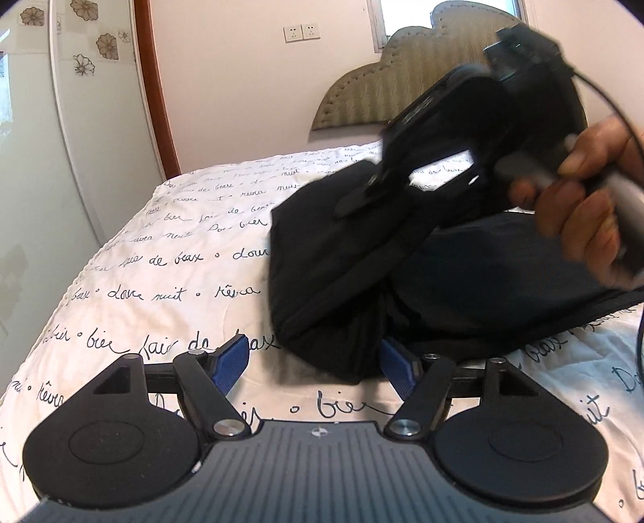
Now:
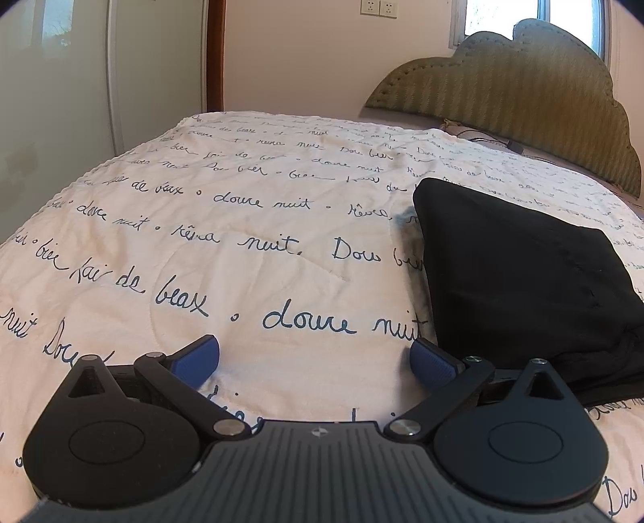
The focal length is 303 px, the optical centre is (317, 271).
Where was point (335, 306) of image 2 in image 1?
hidden
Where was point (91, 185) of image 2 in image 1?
[106, 271]
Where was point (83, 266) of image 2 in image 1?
[145, 344]
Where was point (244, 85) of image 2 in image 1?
[193, 139]
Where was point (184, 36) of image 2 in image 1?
[128, 105]
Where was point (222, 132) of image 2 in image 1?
[203, 193]
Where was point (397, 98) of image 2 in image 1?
[340, 114]
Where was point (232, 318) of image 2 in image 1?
hidden
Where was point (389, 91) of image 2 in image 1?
[331, 110]
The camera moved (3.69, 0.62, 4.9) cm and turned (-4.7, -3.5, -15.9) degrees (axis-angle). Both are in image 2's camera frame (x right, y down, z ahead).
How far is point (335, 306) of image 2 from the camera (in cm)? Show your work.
Match in image 1: hidden, so can't triangulate
Depth by eye ≈ 16.8 cm
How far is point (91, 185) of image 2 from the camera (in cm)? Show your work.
Match in image 1: (106, 271)
Lens distortion: too large to triangulate
Depth by eye ≈ 26.7 cm
